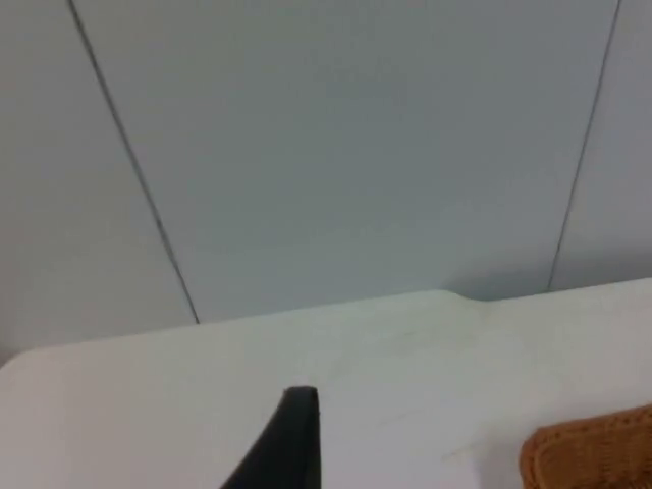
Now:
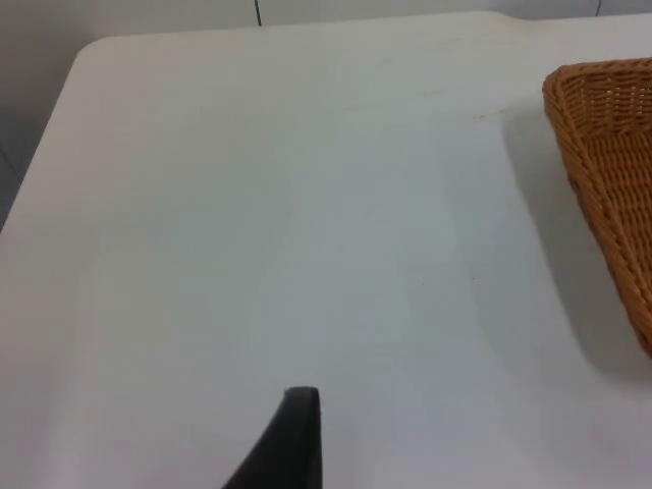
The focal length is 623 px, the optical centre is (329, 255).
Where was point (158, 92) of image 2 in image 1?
[83, 443]
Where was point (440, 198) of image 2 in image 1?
out of view
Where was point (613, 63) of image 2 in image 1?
[591, 424]
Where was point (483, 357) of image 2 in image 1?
out of view
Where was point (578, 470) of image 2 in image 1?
out of view
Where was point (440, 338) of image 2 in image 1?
out of view
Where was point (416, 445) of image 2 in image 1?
out of view
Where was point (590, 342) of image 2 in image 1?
out of view
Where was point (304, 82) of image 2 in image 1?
[249, 412]
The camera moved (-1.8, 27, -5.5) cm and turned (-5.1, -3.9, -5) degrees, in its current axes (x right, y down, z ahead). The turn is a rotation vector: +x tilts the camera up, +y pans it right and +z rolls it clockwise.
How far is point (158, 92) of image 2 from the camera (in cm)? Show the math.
In image 1: (83, 443)
Lens distortion: small
Corrected for the turn = (83, 443) rotated by (5.1, 3.9, 5) degrees = (123, 361)
Parallax in y = 361 - 92 = 269 px
Pixels from centre = 361 - 255 = 106 px
Depth = (focal length * move down - pixels from centre * move ahead) / parallax = (623 * 27 - 106 * (-5.5)) / 269 = (16821 - (-583)) / 269 = 17404 / 269 = 64.7 cm
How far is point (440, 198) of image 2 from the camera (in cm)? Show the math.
In image 1: out of view, so can't triangulate
Depth by eye ≈ 53.4 cm
